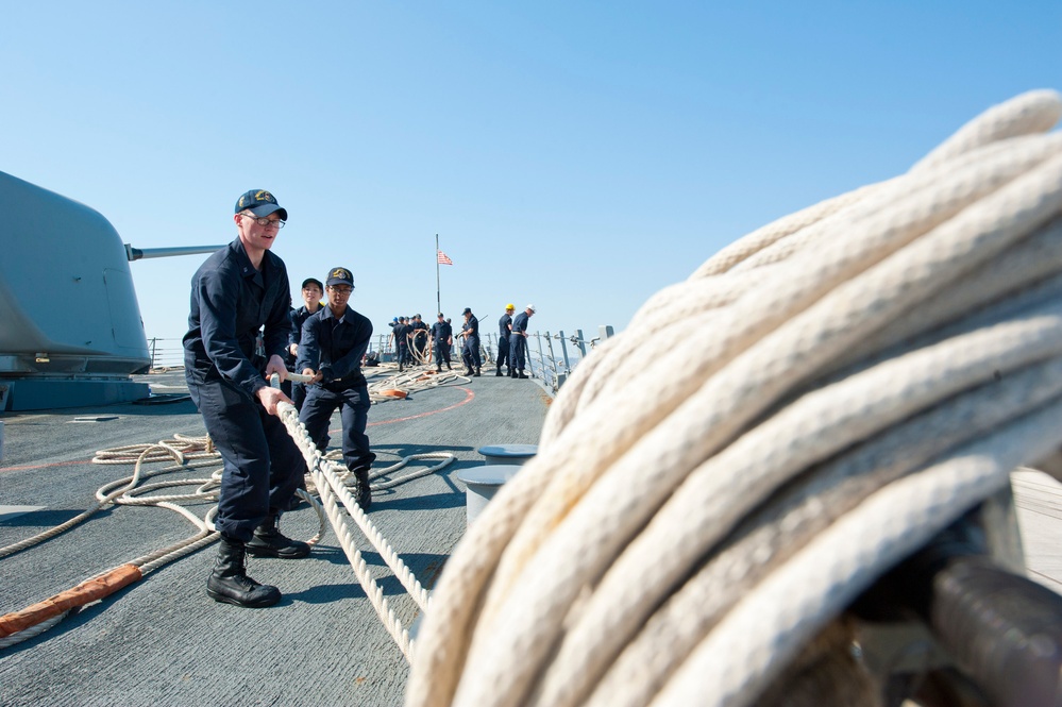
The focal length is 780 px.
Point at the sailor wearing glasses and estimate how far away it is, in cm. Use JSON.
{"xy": [243, 397], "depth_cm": 292.9}
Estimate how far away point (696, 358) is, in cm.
104.0
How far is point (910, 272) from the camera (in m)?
0.99
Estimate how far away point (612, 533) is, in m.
0.99
